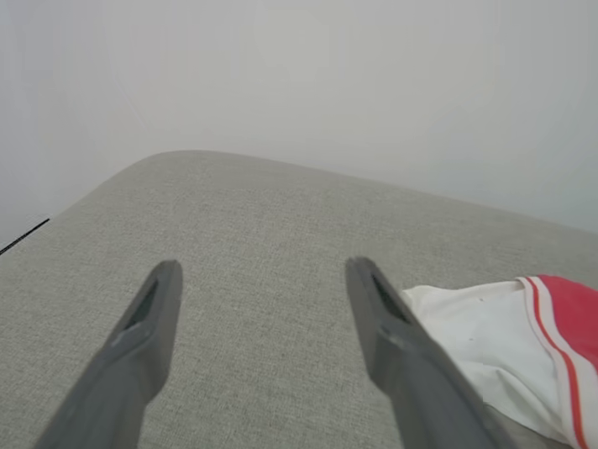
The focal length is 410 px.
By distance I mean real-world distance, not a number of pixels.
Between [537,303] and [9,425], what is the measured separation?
0.315 metres

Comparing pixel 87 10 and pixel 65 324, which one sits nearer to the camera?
pixel 65 324

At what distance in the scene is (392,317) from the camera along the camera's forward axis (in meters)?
0.082

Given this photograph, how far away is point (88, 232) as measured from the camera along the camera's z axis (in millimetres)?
329

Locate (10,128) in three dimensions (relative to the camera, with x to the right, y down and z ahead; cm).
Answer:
(-54.0, -18.0, 72.4)

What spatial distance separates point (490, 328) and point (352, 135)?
384 millimetres

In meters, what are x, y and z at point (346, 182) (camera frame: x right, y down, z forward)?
(0.049, -0.044, 0.441)

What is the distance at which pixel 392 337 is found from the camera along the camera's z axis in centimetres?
7.7

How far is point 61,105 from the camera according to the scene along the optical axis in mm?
703

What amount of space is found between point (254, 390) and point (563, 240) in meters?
0.319

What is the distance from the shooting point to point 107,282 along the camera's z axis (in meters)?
0.277

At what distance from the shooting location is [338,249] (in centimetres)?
33.2

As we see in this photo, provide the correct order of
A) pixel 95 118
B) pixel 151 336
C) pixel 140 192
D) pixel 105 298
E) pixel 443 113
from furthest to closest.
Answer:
pixel 95 118
pixel 443 113
pixel 140 192
pixel 105 298
pixel 151 336

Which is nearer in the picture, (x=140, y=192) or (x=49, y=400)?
(x=49, y=400)

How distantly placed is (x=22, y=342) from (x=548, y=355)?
0.979ft

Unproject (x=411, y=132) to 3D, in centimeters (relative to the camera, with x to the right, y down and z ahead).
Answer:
(15.1, -12.4, 56.9)

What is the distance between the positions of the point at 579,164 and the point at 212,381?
1.764 feet

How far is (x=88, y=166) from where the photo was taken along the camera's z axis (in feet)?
2.503

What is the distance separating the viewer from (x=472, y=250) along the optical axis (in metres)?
0.353

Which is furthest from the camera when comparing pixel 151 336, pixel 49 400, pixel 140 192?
pixel 140 192

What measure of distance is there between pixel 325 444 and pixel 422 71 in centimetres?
46.3

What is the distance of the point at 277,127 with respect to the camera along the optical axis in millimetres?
614

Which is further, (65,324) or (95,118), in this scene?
(95,118)
